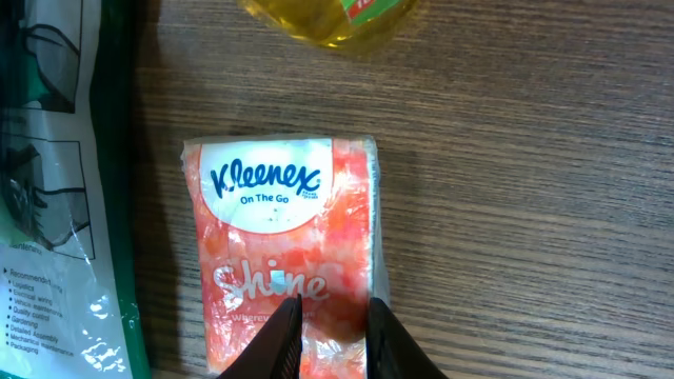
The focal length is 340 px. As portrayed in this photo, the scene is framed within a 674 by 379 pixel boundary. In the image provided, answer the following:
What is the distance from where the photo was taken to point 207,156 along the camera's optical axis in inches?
3.58

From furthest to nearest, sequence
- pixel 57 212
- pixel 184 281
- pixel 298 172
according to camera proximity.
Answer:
pixel 184 281
pixel 57 212
pixel 298 172

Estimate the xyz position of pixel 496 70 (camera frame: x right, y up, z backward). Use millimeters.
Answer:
(49, 36, -102)

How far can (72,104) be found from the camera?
0.340 ft

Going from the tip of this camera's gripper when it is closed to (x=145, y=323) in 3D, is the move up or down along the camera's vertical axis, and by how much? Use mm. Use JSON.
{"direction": "down", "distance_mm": 21}

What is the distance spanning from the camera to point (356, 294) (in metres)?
0.091

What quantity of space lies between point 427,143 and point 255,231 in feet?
0.195

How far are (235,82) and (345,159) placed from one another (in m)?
0.054

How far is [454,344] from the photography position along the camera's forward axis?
120 millimetres

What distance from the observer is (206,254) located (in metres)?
0.096

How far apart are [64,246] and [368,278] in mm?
100

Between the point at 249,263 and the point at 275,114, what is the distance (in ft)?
0.165

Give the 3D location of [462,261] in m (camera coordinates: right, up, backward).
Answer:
(0.043, -0.024, -0.114)

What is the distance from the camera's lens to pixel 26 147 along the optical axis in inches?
4.26

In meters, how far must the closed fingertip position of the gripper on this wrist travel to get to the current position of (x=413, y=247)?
0.037

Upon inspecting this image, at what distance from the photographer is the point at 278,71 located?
112 millimetres

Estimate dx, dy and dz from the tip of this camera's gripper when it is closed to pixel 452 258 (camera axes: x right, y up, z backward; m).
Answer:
(0.040, 0.011, -0.020)

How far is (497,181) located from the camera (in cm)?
10.8

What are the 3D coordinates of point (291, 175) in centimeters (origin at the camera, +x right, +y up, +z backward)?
(-1.1, 0.4, -8.8)

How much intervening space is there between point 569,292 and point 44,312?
18.5cm

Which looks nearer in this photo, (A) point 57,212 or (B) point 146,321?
(A) point 57,212

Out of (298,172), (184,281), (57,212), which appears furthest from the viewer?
(184,281)

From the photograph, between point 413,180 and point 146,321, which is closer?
point 413,180

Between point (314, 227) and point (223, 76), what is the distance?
0.207 ft

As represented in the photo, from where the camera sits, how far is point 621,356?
112 mm

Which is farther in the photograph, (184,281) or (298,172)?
(184,281)

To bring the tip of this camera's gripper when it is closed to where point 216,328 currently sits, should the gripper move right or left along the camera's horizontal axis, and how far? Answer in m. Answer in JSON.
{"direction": "left", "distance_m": 0.034}
